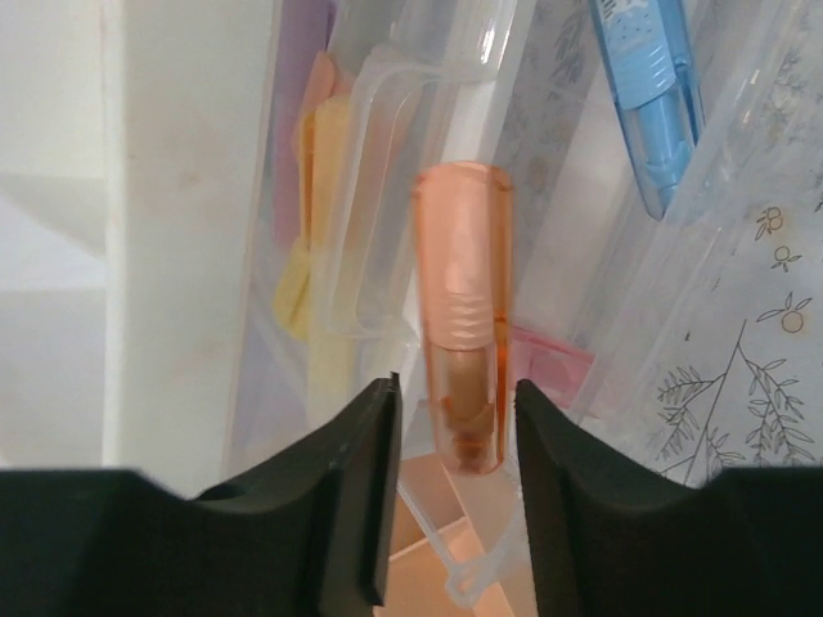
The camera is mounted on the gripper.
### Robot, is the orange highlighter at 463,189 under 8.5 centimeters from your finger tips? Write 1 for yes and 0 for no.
1

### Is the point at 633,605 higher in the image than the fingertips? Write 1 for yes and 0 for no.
0

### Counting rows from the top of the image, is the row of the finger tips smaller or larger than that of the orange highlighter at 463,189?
larger

